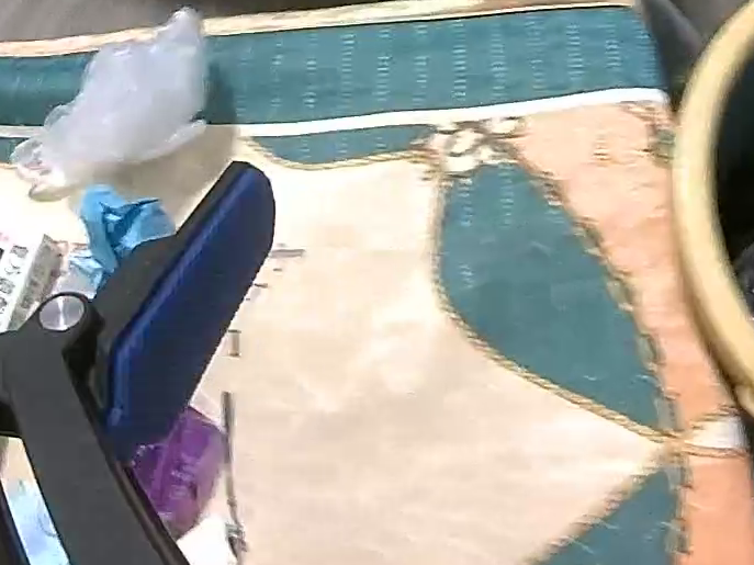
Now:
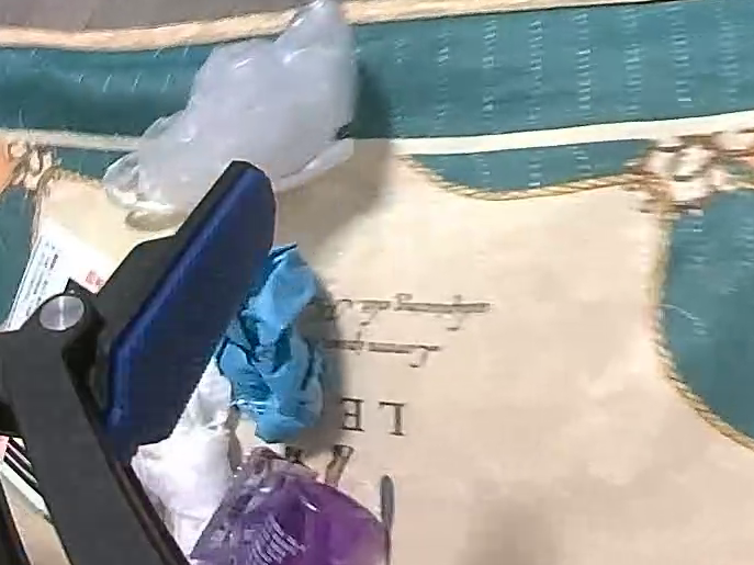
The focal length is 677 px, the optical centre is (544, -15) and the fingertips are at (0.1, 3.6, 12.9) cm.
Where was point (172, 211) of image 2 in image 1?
[68, 183]
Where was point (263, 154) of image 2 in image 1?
[133, 128]
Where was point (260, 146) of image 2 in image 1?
[129, 124]
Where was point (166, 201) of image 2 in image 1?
[62, 175]
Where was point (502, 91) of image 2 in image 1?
[320, 88]
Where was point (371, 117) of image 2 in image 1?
[220, 108]
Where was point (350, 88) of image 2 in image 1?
[203, 83]
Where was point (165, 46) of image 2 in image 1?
[63, 53]
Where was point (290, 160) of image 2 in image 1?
[154, 135]
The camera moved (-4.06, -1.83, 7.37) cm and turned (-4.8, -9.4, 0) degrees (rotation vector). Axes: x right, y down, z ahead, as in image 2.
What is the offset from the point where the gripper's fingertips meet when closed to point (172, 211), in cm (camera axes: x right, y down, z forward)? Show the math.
Same point in image 1: (68, 183)
Lens distortion: too large to triangulate
Estimated depth ≈ 23.1 cm
Right of the camera ≈ -14.9 cm
Down from the camera ≈ 9.0 cm
From the fingertips = (right, down, depth) - fingertips = (-14.9, 9.0, 23.1) - (0.1, 3.6, 12.9) = (-15.0, 5.4, 10.2) cm
Between the fingers? no
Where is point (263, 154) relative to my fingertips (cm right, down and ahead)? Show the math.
Same point in image 1: (133, 128)
Lens distortion: too large to triangulate
Estimated depth ≈ 22.4 cm
Right of the camera ≈ -10.1 cm
Down from the camera ≈ 6.1 cm
From the fingertips = (right, down, depth) - fingertips = (-10.1, 6.1, 22.4) - (0.1, 3.6, 12.9) = (-10.2, 2.5, 9.5) cm
Between the fingers? no
